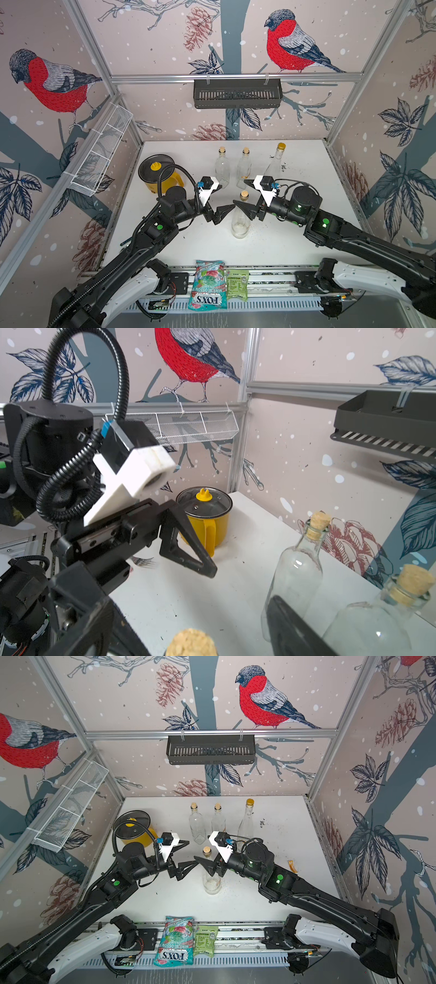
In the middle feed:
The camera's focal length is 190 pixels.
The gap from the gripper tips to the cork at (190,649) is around 1.7 centimeters.
